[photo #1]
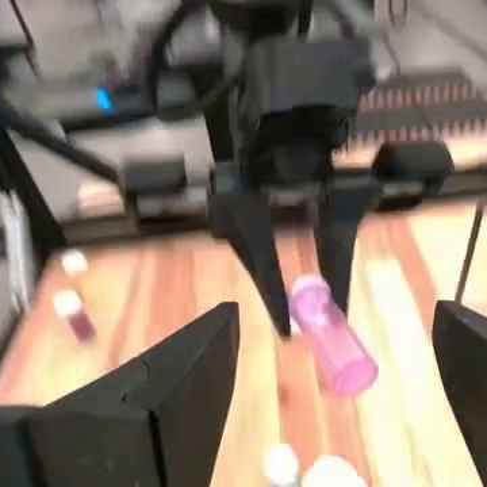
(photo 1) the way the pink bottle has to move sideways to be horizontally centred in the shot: left.
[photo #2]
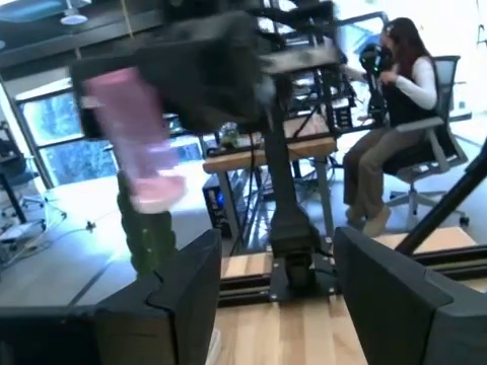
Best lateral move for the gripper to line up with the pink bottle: left.
